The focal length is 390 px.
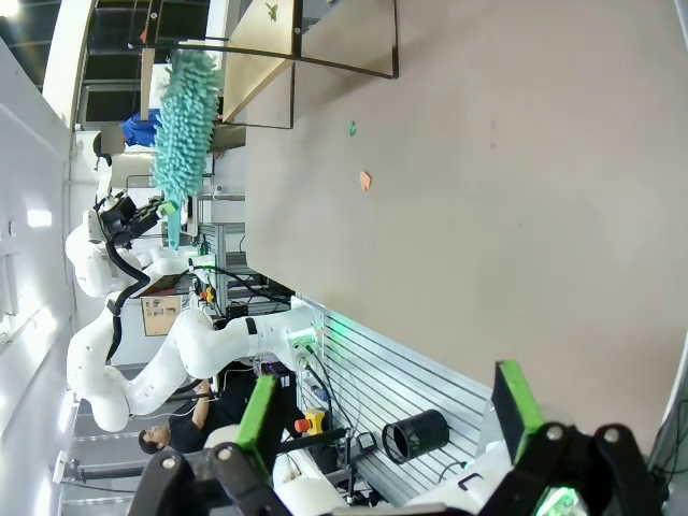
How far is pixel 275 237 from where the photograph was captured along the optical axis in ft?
3.214

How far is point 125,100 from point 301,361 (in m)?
5.503

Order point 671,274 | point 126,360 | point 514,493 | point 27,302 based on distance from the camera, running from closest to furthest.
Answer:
point 514,493, point 671,274, point 27,302, point 126,360

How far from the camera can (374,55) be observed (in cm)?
54.4

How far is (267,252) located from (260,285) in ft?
6.112

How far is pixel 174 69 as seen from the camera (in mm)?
521

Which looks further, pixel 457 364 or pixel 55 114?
pixel 55 114

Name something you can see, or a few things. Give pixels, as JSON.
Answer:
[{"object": "green light", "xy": [554, 503]}]

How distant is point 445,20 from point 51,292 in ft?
17.862

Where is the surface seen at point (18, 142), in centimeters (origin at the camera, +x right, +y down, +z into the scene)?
(-307.5, -122.4, 272.3)

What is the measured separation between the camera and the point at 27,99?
106.39 inches

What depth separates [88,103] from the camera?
4496 mm

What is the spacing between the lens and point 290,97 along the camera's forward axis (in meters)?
0.837

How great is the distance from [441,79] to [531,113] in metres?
0.144

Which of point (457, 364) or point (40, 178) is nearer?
point (457, 364)

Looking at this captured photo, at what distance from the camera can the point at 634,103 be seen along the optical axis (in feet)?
0.766

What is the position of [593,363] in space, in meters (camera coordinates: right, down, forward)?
(0.231, 0.085, 0.294)

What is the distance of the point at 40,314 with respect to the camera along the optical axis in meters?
3.727
